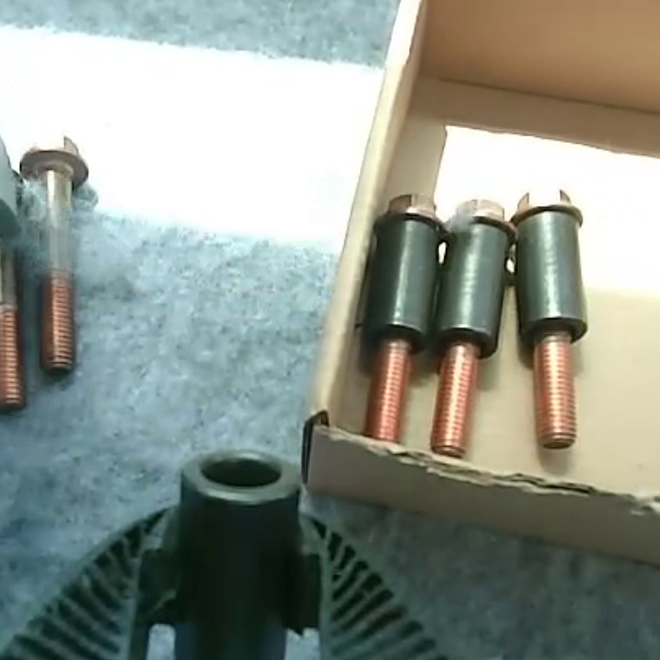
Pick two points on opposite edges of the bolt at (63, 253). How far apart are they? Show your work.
Physical size ≈ 6.6 cm
Opposite edges: (51, 144), (75, 361)
Size in the image = √((75 - 51)² + (361 - 144)²) = 218 px
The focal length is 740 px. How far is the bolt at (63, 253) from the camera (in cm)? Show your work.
Depth = focal length × physical size / size in the image = 740 × 6.6 / 218 = 22.4 cm
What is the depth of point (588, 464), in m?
0.194
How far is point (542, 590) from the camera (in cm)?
18.2
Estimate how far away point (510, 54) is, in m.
0.235
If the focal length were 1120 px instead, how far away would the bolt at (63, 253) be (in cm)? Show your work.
Depth = focal length × physical size / size in the image = 1120 × 6.6 / 218 = 33.9 cm
